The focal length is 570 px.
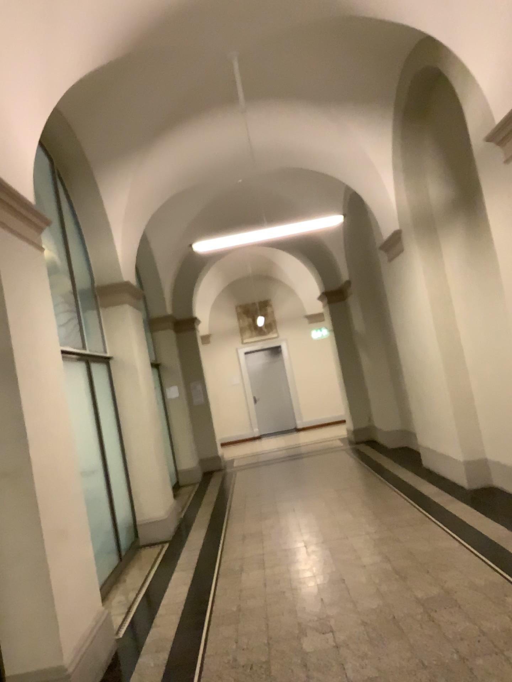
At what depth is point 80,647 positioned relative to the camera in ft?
10.7

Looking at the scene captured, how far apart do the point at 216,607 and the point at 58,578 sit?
1416 mm

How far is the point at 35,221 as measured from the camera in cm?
366

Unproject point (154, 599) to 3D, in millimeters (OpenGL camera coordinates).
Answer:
(-792, -2105, -4527)

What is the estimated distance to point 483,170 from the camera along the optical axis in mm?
4477

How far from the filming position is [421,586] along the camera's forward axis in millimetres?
3865

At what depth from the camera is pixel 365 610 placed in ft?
12.1

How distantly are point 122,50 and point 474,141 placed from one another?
305 cm

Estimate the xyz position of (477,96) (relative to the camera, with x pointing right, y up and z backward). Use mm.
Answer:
(1652, 1766, -4246)

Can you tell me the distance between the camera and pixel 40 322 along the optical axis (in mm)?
3455

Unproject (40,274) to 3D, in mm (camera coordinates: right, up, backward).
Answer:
(-1338, 369, -3566)

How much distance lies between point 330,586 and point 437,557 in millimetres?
856

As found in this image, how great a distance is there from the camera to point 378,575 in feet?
13.7

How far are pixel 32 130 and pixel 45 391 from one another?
5.72ft

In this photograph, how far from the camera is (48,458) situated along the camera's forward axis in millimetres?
3400

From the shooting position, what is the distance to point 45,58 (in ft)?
12.5
